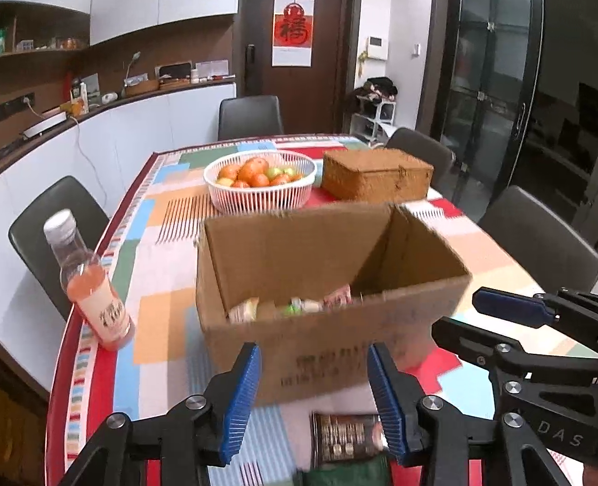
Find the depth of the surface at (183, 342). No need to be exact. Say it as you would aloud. Thirty-three centimetres.
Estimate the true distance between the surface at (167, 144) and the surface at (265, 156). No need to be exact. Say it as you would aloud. One hundred thirty-seven centimetres.
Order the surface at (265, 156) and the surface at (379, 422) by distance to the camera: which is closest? The surface at (379, 422).
